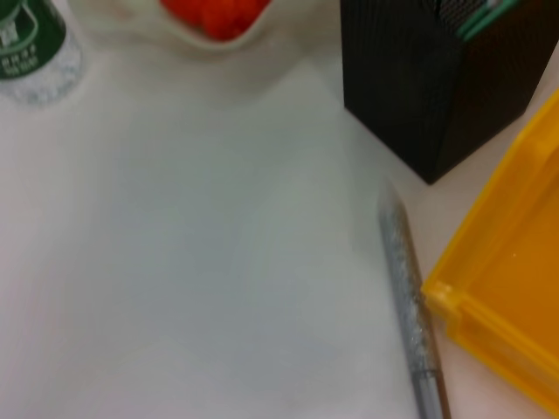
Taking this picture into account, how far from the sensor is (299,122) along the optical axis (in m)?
0.305

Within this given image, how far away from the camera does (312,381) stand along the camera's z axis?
242mm

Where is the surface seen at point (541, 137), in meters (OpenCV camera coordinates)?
(0.073, -0.021, 0.152)

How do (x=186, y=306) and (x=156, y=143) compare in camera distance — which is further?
(x=156, y=143)

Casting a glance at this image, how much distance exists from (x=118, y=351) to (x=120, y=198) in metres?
0.085

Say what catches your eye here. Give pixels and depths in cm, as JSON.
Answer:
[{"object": "knife", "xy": [410, 305], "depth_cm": 24.5}]

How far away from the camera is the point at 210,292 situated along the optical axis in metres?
0.267

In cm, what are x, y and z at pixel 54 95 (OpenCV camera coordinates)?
(-14.5, -7.2, 33.5)

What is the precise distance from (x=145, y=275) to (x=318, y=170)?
4.23 inches

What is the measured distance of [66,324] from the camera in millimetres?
270

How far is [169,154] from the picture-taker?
12.10 inches

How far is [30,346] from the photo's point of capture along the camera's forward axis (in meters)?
0.267

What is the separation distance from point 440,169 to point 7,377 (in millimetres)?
237

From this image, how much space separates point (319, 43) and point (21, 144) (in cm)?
19.3

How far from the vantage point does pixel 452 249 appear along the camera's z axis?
183 millimetres

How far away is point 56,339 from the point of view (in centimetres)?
26.7

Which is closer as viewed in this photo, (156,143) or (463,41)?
(463,41)
